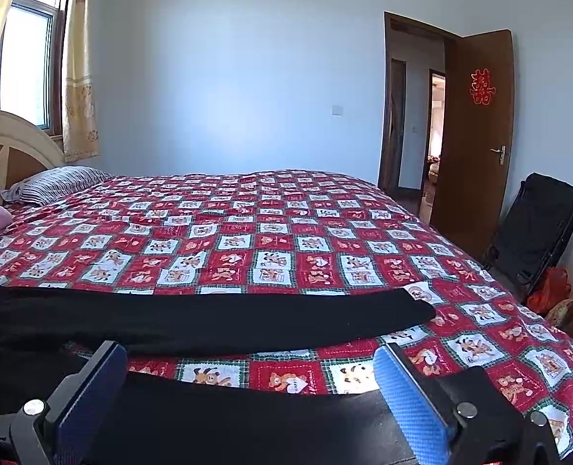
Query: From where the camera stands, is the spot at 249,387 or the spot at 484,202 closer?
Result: spot at 249,387
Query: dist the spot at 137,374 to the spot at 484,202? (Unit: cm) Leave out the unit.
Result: 272.3
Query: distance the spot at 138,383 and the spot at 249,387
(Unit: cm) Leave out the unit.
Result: 13.7
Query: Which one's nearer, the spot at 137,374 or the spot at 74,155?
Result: spot at 137,374
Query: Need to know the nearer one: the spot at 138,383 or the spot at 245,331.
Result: spot at 138,383
